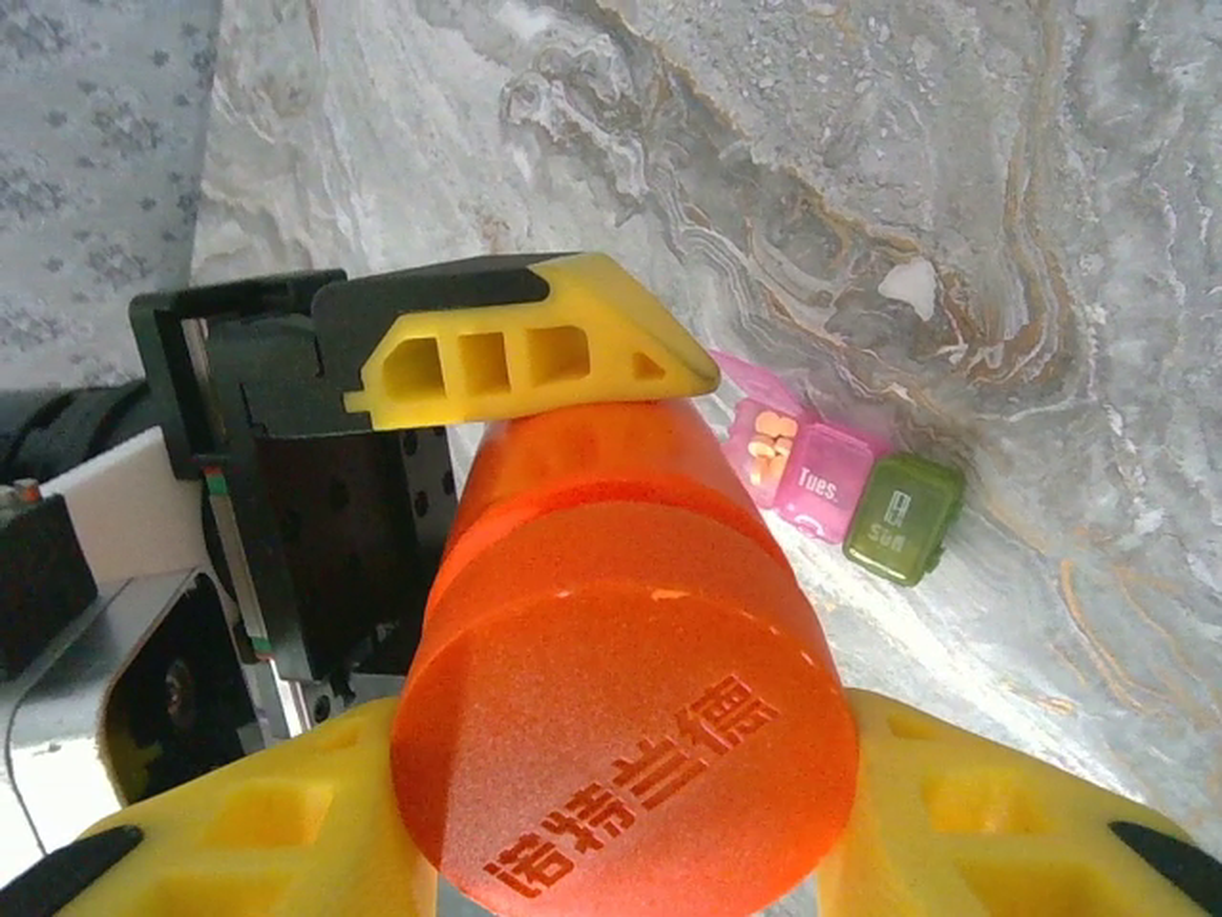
the small white fleck width, estimated: 1.8 centimeters
the small white fleck depth estimate: 26.1 centimeters
